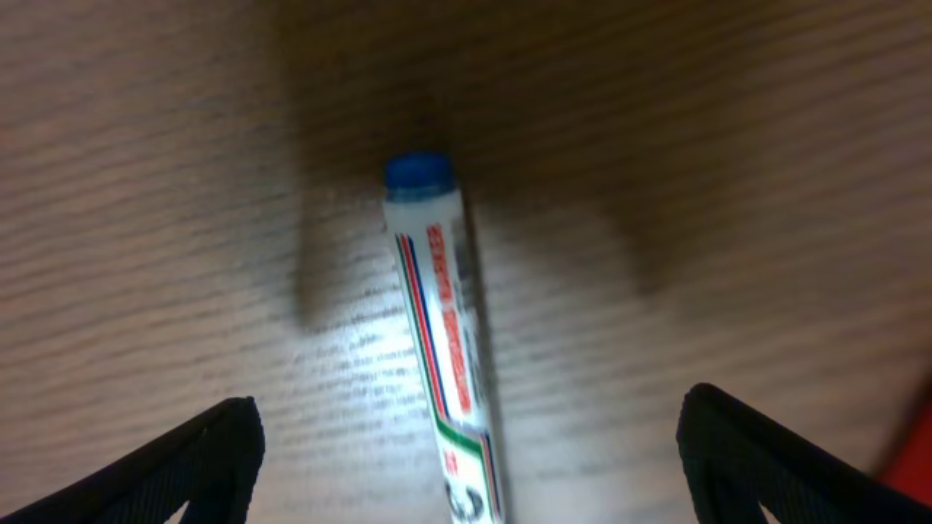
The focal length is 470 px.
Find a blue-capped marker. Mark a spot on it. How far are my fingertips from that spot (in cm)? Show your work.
Where the fingertips would meet: at (460, 433), depth ≈ 9.5 cm
Blue-capped marker: at (423, 201), depth ≈ 8.7 cm
Ahead = object depth - fingertip depth = 8.7 - 9.5 = -0.8 cm
Right of the fingertips ≈ -0.7 cm
Down from the fingertips ≈ -4.6 cm
Total distance = sqrt(ahead^2 + right^2 + down^2) = sqrt((-0.8)^2 + (-0.7)^2 + (-4.6)^2) = 4.7 cm
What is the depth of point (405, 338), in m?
0.12
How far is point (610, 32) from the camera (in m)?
0.09
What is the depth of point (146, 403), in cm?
12.5
